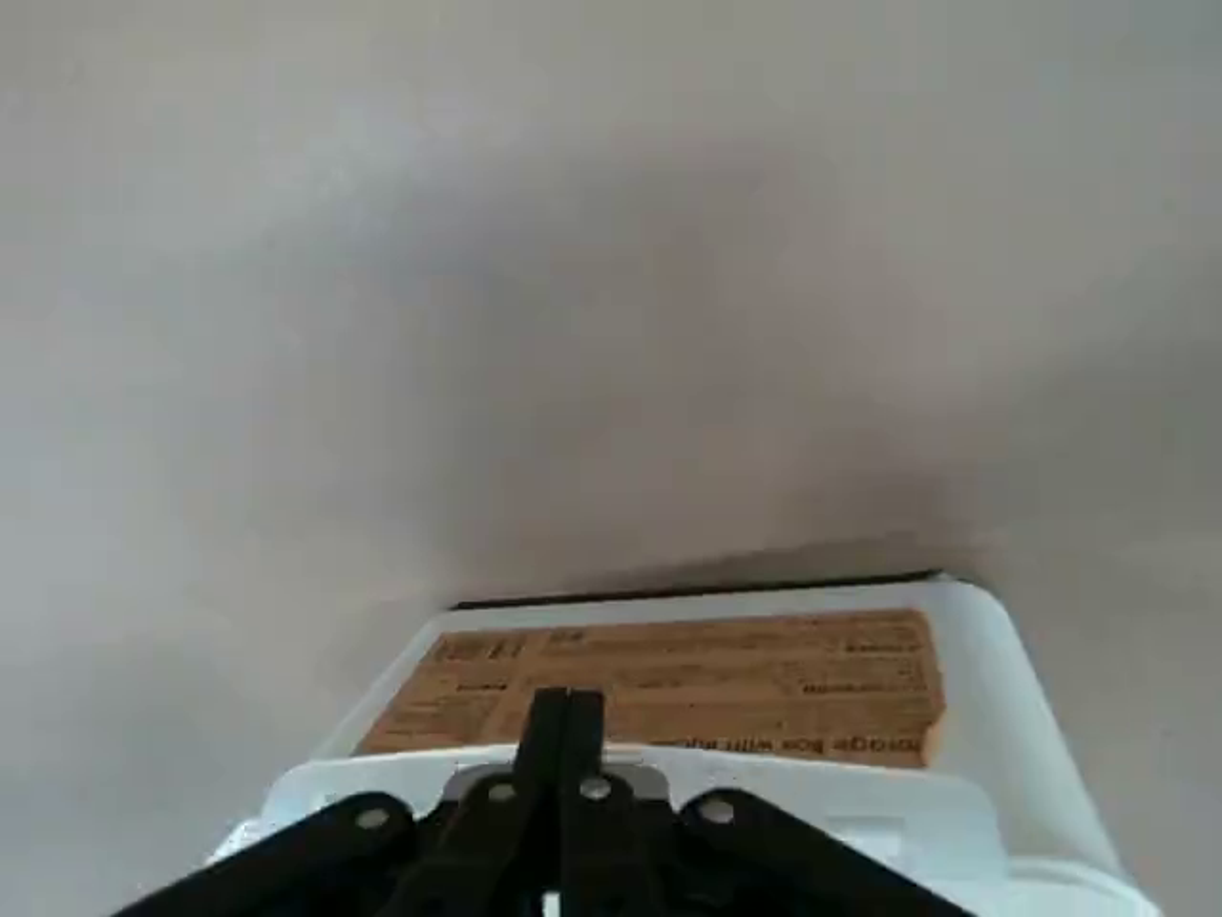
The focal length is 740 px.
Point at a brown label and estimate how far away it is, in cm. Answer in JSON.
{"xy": [842, 686], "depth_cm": 18.5}
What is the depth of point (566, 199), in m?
0.201
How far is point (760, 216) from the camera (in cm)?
19.1
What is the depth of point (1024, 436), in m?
0.201
